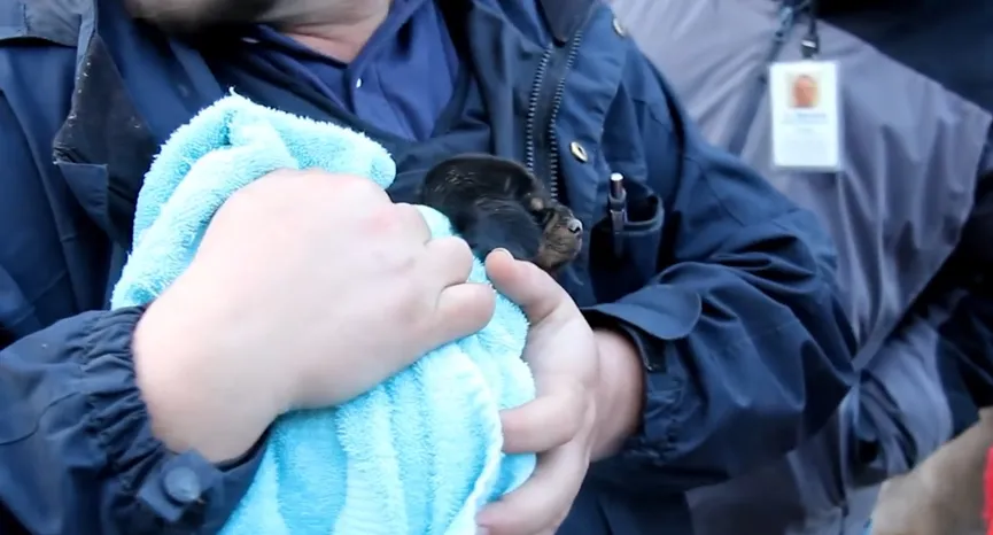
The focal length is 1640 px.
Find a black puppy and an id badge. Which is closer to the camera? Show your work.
Black puppy: at (503, 209), depth ≈ 79.0 cm
Id badge: at (806, 115), depth ≈ 126.9 cm
Comparison: 79.0 < 126.9
Closer to the camera: black puppy
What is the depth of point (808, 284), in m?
0.95
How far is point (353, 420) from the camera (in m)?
0.69
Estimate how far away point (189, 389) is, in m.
0.67
